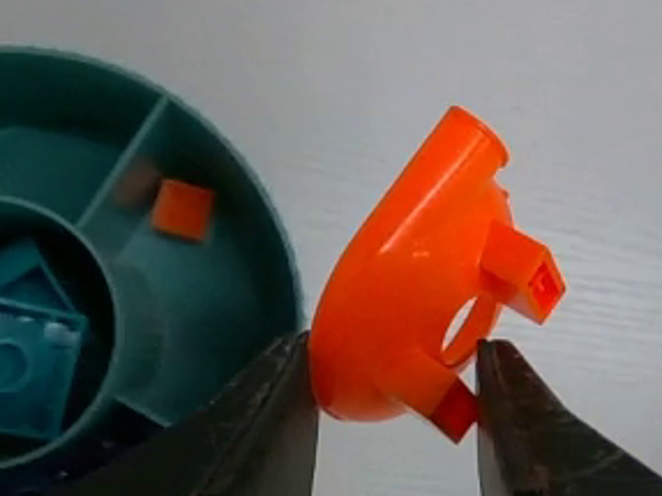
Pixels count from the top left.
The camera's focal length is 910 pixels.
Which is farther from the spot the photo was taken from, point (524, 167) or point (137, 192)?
point (524, 167)
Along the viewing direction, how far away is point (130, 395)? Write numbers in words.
twenty-four centimetres
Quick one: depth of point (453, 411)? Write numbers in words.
thirteen centimetres
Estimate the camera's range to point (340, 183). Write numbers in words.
thirty-four centimetres
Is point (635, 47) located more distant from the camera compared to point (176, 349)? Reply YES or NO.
YES
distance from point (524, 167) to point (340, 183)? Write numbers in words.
seven centimetres
